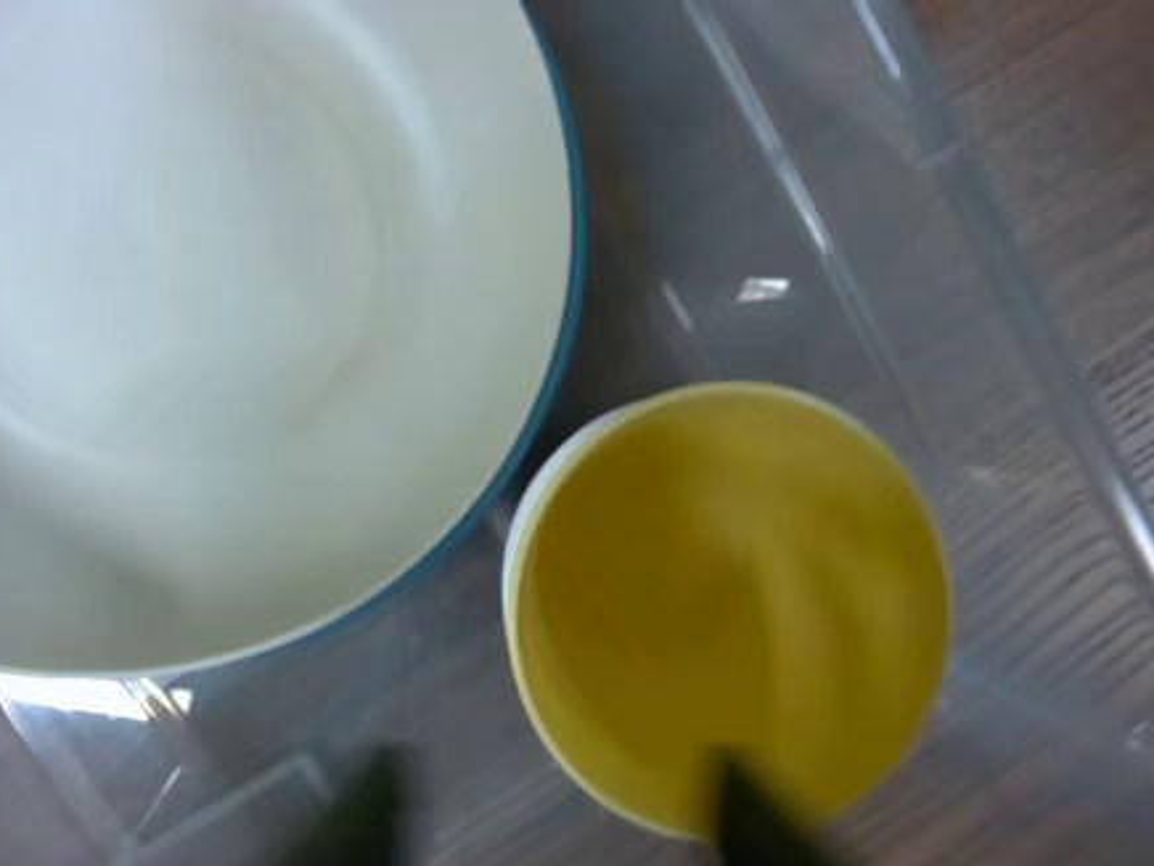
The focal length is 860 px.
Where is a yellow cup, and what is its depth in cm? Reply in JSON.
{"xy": [729, 578], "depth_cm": 15.9}
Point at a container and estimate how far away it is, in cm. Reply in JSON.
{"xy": [1081, 824], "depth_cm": 29.4}
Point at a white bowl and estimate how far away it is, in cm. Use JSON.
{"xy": [146, 239], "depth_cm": 23.3}
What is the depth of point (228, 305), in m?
0.24
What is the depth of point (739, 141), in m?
0.27
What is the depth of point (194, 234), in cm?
23.4
